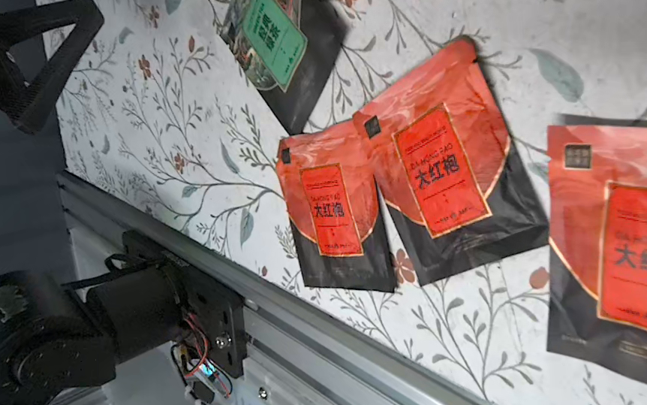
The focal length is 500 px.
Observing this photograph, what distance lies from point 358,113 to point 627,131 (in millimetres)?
133

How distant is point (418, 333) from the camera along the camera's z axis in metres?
0.265

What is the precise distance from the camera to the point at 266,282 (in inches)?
15.12

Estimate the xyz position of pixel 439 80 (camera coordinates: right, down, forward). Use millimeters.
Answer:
(50, -49, 211)

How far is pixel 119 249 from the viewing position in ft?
1.965

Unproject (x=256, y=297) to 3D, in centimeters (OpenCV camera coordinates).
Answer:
(-4.6, 6.5, 39.4)

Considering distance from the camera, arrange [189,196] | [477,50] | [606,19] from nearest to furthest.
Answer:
[606,19] < [477,50] < [189,196]

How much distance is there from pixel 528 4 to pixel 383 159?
9.9cm

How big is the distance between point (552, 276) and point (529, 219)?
23 millimetres

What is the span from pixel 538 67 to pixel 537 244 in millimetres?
66

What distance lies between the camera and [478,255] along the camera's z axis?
217 millimetres

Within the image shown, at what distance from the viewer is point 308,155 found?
0.296m

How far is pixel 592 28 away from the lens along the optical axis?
0.160m

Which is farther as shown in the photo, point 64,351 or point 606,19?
point 64,351

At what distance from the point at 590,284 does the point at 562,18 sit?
0.308ft

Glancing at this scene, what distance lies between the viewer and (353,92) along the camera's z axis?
0.866 ft

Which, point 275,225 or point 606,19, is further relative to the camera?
point 275,225

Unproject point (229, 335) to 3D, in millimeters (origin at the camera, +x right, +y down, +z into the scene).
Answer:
(-68, 96, 420)

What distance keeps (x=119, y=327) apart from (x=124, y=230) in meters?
0.154

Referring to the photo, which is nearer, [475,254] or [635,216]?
[635,216]

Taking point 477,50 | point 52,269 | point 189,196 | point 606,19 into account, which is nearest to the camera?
point 606,19

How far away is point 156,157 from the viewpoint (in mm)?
468

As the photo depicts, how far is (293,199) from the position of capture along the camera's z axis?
12.54 inches
